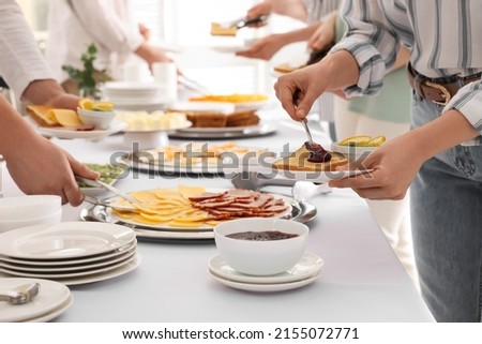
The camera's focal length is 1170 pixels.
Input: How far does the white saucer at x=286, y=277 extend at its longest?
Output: 0.5 ft
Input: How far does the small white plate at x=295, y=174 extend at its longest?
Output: 0.7 ft
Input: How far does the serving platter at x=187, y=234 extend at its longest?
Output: 1.2 ft
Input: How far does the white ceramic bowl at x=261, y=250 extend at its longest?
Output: 0.4 ft
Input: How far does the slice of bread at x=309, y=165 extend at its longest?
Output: 0.4 ft
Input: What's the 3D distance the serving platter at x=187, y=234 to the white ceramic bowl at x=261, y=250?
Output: 0.8 ft
